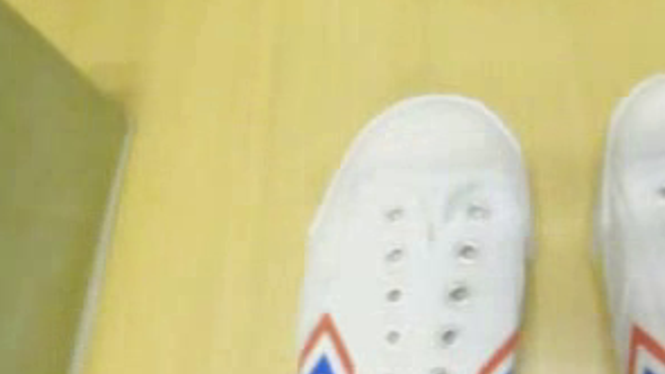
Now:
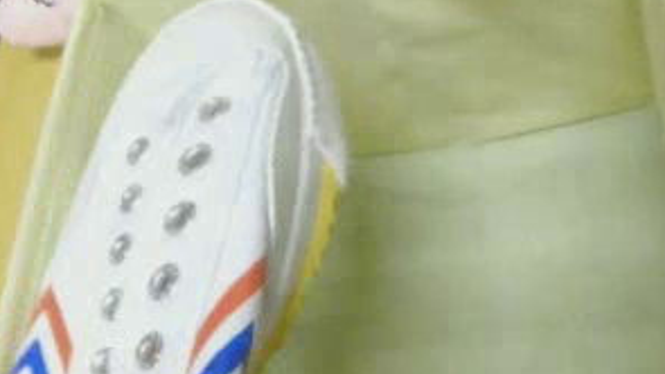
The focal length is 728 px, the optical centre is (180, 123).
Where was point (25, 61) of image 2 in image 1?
out of view
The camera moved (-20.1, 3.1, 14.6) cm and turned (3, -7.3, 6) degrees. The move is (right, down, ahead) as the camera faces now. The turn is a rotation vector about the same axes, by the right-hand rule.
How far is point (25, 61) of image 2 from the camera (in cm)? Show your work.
Same point in image 1: out of view, so can't triangulate
Depth by eye ≈ 59.6 cm
